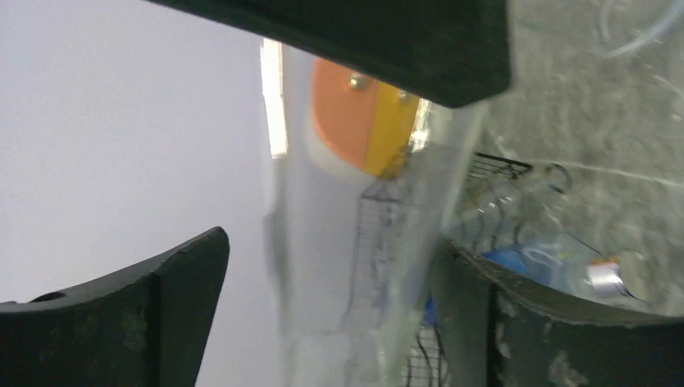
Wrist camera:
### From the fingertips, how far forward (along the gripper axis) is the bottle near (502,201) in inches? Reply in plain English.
Along the gripper's pointing direction, the bottle near (502,201) lies ahead of the fingertips by 7.2 in.

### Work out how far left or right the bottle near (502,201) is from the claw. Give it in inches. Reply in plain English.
The lateral move that lines the hand up with the bottle near (502,201) is 7.9 in right.

